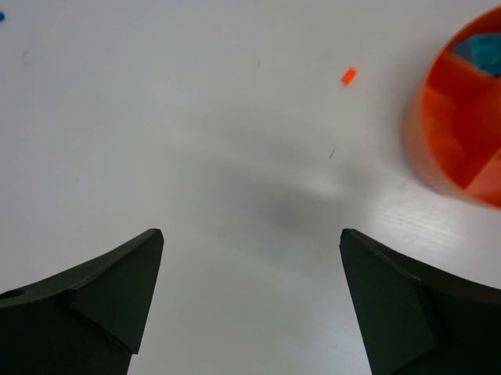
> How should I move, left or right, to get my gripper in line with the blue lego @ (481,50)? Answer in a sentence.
Relative to the end effector, the blue lego @ (481,50) falls on the right.
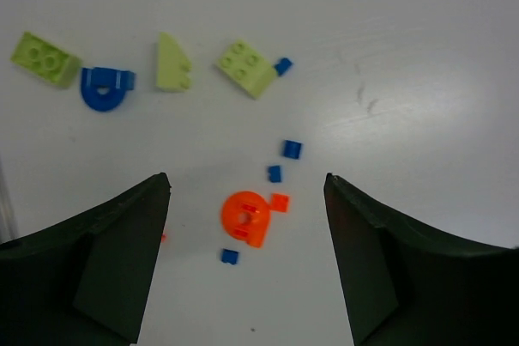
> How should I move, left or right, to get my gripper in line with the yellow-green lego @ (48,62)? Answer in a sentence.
Relative to the end effector, the yellow-green lego @ (48,62) falls on the left.
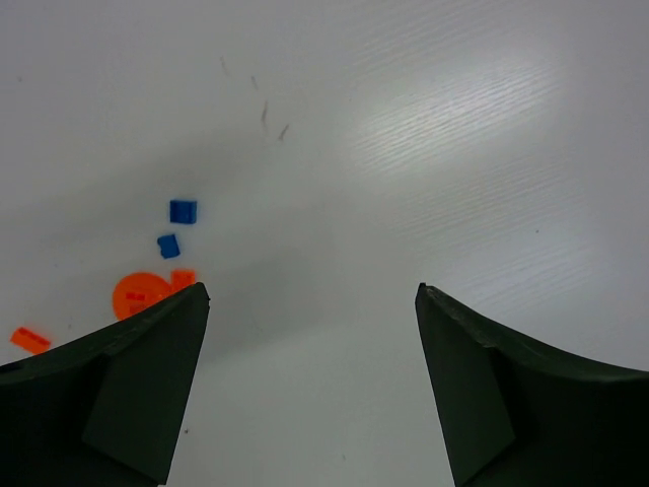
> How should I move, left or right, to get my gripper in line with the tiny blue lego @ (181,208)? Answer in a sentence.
Relative to the end effector, the tiny blue lego @ (181,208) falls on the left.
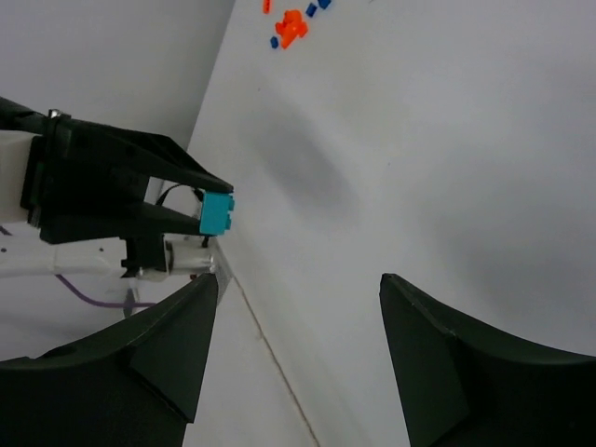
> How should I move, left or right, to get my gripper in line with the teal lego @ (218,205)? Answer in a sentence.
Relative to the end effector, the teal lego @ (218,205) falls on the left.
